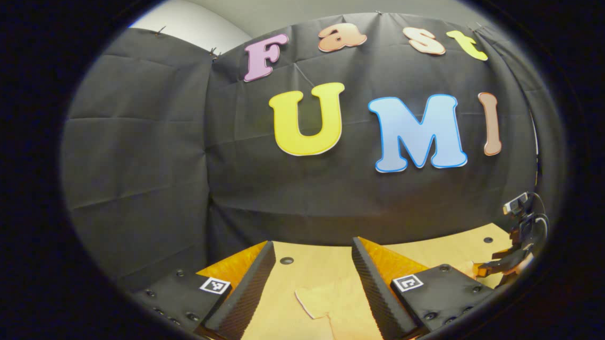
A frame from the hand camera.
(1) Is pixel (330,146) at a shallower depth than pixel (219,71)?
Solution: yep
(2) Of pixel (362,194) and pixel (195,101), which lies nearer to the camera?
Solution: pixel (362,194)
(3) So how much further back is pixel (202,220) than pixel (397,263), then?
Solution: 30.7in
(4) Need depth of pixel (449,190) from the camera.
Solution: 21.3in
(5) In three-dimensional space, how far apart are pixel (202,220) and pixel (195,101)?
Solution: 38.6in
